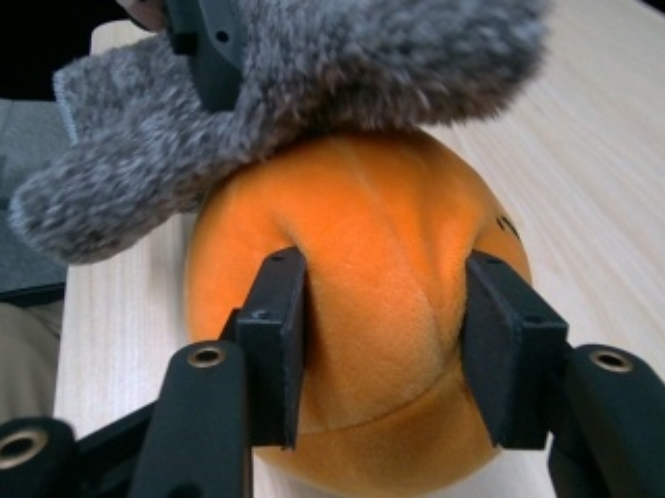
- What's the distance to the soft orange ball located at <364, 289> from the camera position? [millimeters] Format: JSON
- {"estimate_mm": 86}
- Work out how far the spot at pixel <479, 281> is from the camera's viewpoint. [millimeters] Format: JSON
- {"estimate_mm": 85}
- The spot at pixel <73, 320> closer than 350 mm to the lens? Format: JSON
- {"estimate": true}
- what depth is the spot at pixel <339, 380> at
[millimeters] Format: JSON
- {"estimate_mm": 88}
